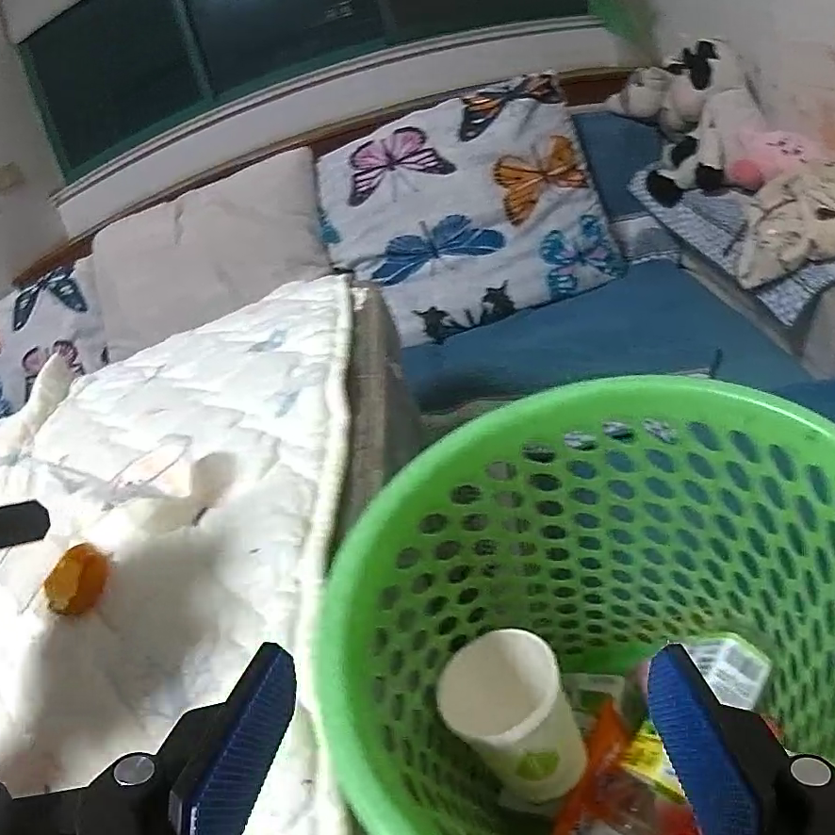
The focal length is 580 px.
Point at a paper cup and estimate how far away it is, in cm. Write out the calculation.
Pixel: (500, 694)
Opposite edges: (458, 735), (567, 701)
Size in pixels = √((567 − 458)² + (735 − 701)²) = 114 px
True size ≈ 5.8 cm
Depth = focal length × true size ÷ size in pixels = 580 × 5.8 ÷ 114 = 29.5 cm
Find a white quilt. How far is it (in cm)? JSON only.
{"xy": [222, 583], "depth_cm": 26.7}
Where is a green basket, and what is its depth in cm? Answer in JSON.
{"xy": [626, 515], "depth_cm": 34.7}
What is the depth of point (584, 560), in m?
0.368
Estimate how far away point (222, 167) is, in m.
1.593
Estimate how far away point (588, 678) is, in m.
0.395
